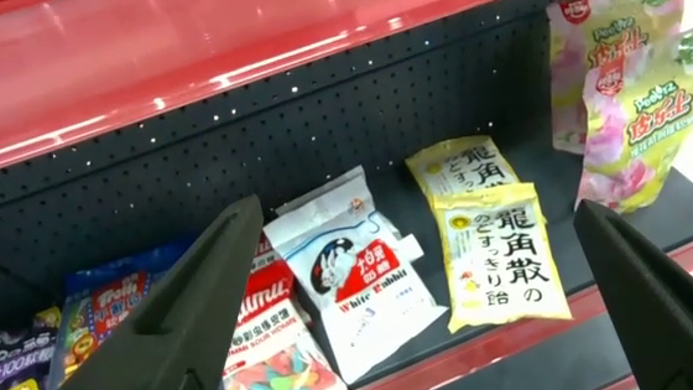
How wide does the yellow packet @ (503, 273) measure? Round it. ~12 cm.
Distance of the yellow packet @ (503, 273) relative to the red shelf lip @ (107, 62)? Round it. ~42 cm.
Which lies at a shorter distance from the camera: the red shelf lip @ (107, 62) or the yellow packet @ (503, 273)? The red shelf lip.
